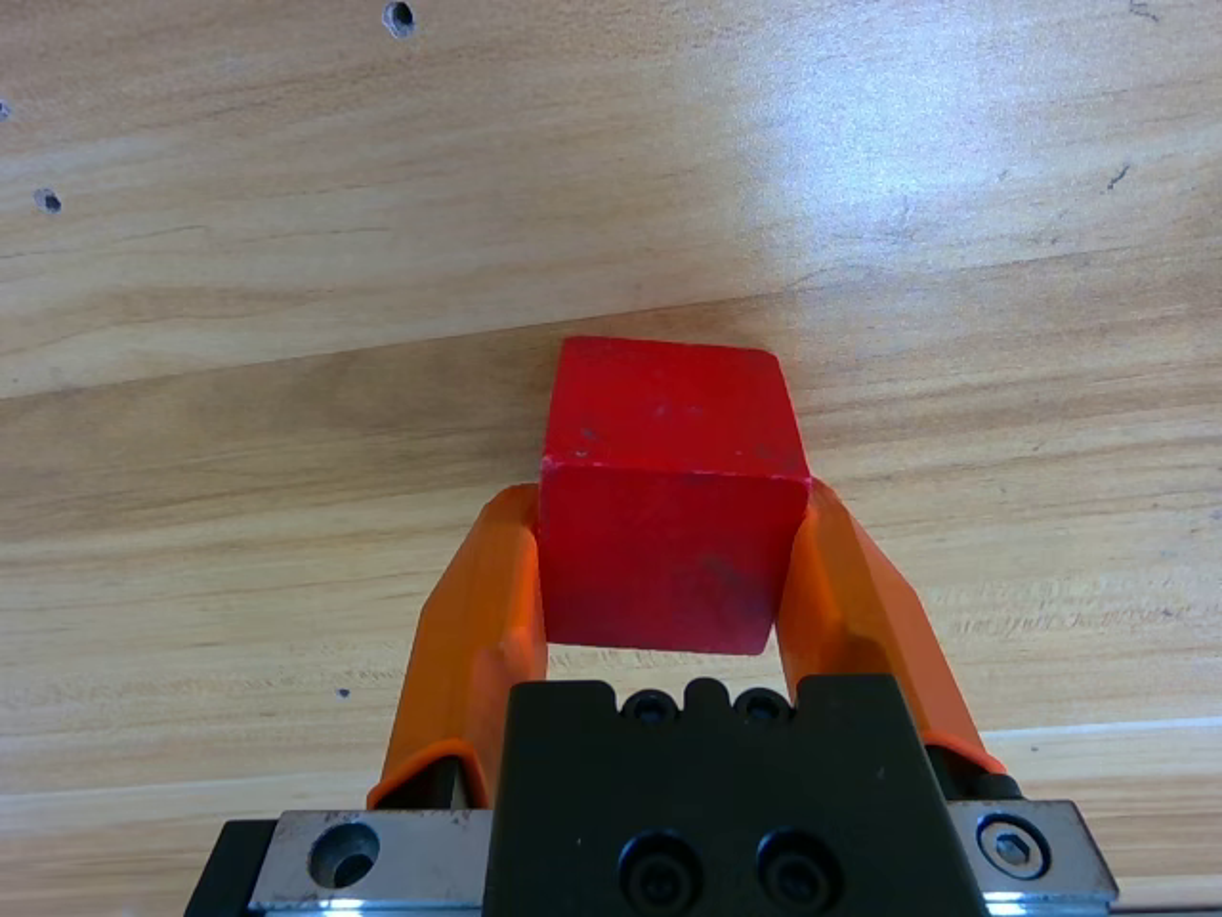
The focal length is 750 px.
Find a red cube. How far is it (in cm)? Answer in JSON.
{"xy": [676, 478], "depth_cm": 11.4}
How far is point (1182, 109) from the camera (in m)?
0.115
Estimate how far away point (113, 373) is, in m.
0.150
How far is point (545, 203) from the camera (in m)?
0.127
